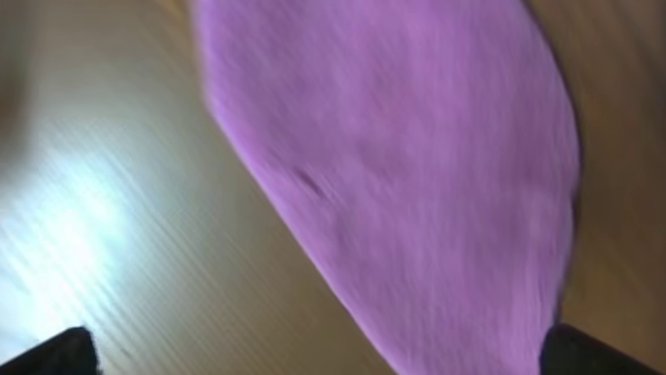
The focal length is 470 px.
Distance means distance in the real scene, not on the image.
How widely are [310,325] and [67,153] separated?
186mm

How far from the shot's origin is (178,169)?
0.930 feet

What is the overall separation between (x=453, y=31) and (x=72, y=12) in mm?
228

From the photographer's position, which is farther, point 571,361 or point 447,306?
point 447,306

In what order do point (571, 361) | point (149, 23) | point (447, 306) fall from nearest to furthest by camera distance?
1. point (571, 361)
2. point (149, 23)
3. point (447, 306)

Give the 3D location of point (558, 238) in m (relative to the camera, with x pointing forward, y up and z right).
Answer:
(0.293, -0.031, 0.138)

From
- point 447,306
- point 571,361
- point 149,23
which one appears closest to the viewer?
point 571,361

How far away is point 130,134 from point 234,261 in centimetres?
10.1

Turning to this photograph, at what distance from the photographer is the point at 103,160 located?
0.925 feet

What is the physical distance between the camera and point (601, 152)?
0.946ft

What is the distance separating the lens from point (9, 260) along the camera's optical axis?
0.943ft

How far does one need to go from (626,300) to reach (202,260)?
10.45 inches

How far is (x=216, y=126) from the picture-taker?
281mm

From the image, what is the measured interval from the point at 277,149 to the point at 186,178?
5.9 cm

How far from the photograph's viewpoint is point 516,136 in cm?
28.6

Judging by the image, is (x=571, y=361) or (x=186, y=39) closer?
(x=571, y=361)

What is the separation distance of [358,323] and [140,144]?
0.17 metres

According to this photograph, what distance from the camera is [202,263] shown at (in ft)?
0.95

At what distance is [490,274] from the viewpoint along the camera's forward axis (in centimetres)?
29.4

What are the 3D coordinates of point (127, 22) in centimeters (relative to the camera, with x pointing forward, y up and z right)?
(27.4, 9.9, -12.3)

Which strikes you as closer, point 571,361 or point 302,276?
point 571,361

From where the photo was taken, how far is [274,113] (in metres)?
0.28

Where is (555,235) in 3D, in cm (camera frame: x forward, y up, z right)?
(29.2, -3.0, 13.6)
